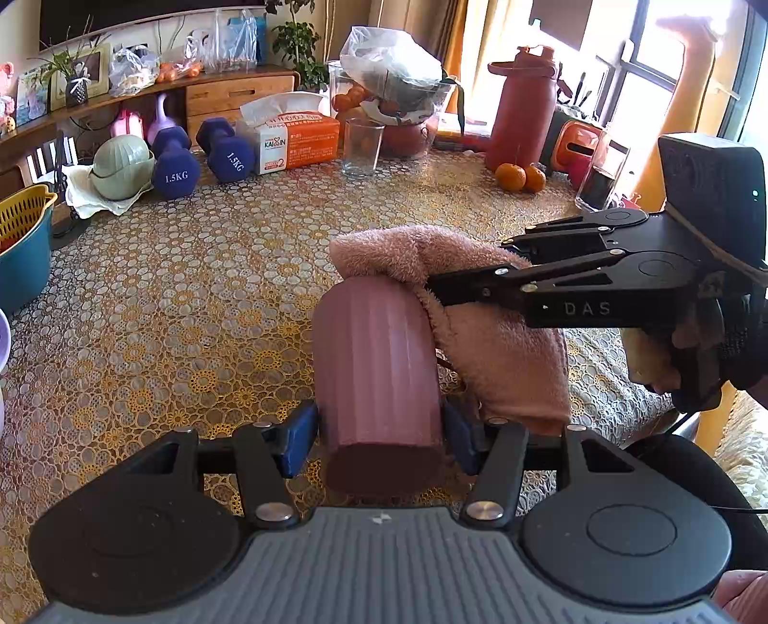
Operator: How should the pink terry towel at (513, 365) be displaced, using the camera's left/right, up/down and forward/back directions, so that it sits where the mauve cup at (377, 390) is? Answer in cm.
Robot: Left by 6.9 centimeters, down by 0.5 centimeters, back by 3.6 centimeters
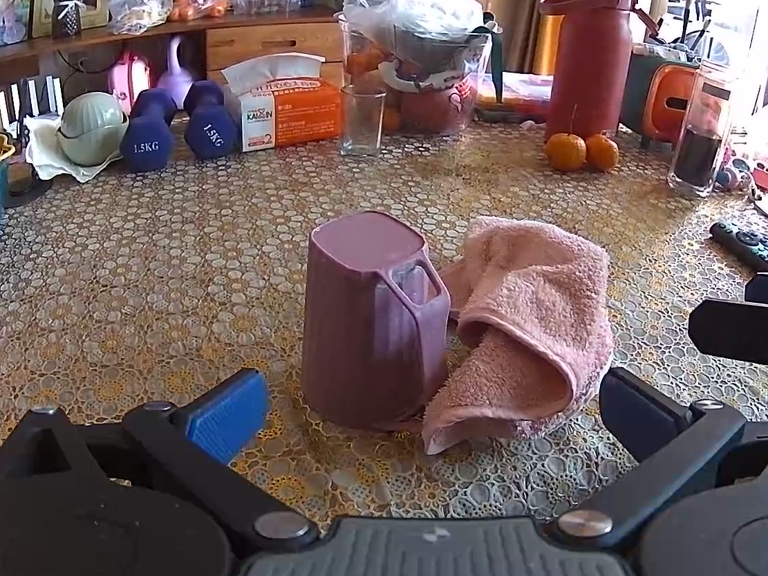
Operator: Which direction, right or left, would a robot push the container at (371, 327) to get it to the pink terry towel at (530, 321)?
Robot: Right
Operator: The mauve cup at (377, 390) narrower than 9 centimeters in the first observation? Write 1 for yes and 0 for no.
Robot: 1
